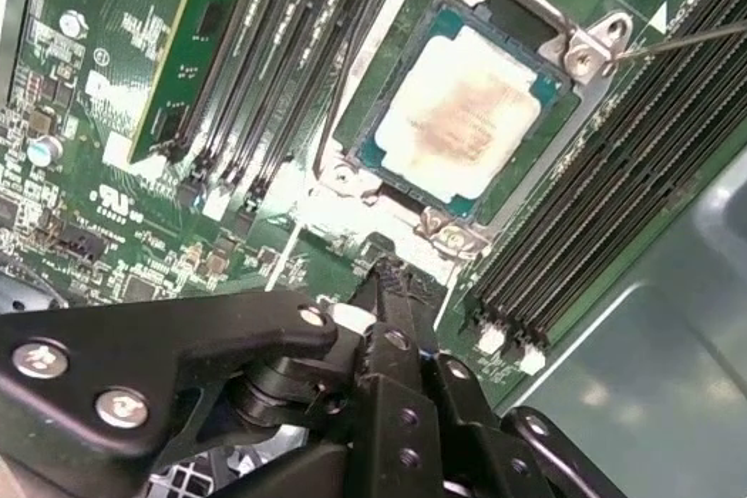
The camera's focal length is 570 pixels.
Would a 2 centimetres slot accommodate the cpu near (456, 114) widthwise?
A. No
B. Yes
A
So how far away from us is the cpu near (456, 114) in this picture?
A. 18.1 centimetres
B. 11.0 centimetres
A
